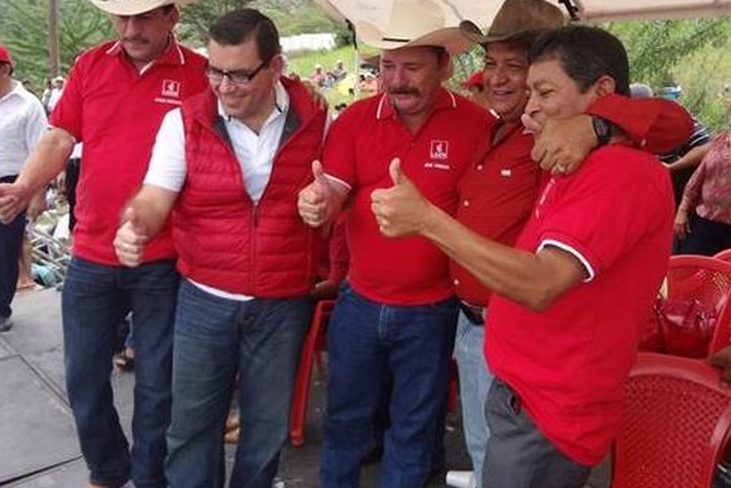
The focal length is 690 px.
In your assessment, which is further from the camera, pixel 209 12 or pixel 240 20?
pixel 209 12

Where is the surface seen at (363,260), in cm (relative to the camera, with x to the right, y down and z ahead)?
(-1, 6, 235)

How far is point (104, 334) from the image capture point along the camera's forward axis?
2555 millimetres

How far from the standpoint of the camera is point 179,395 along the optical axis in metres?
2.30

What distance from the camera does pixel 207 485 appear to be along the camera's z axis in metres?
2.41

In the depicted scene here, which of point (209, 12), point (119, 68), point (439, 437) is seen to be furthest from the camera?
point (209, 12)

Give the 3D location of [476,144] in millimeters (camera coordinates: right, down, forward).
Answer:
(368, -329, 2286)

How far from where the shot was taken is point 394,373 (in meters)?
2.45

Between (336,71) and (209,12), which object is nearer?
(336,71)

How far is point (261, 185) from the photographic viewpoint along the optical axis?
7.24ft

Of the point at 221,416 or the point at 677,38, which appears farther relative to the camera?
the point at 677,38

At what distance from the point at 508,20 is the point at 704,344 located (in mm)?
1501

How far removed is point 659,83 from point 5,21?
34.9 m

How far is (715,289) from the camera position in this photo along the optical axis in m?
3.29

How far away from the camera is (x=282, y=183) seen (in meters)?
2.21

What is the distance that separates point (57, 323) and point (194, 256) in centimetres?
319

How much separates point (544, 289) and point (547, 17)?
1.25 m

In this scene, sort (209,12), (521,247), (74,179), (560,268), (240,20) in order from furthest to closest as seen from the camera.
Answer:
1. (209,12)
2. (74,179)
3. (240,20)
4. (521,247)
5. (560,268)

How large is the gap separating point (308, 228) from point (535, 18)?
102 cm

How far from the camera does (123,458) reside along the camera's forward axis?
2.82 metres

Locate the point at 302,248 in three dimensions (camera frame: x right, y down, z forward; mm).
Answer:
(-208, 14, 2275)

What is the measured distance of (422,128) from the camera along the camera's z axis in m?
2.30

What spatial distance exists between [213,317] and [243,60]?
0.82 metres
